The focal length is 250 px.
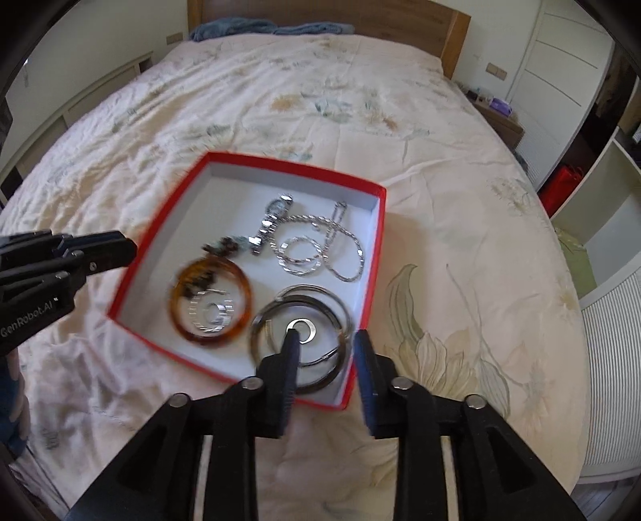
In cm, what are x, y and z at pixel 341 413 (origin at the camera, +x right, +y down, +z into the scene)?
(1.1, 10.6, 16.7)

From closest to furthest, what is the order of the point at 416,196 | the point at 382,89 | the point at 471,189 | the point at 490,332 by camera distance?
the point at 490,332, the point at 416,196, the point at 471,189, the point at 382,89

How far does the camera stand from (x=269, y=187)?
257 mm

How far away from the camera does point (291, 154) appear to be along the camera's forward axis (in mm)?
293

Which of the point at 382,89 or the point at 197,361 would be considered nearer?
the point at 197,361

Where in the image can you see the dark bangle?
[261,320]

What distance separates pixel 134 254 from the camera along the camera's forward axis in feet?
0.417

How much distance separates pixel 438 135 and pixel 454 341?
390 mm

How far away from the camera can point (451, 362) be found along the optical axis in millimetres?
183

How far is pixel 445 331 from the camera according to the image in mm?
197

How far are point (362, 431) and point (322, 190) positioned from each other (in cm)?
22.8

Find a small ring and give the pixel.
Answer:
[310, 327]

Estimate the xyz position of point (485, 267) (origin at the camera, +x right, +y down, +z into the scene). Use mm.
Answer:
(173, -6, 228)

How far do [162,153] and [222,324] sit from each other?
0.312 metres

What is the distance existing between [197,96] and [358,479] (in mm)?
703

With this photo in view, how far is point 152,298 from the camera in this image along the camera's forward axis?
189 mm

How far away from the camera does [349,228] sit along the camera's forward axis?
0.801ft

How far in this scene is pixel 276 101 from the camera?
39.4cm

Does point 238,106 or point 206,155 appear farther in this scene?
point 238,106

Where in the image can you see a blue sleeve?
(12, 400)
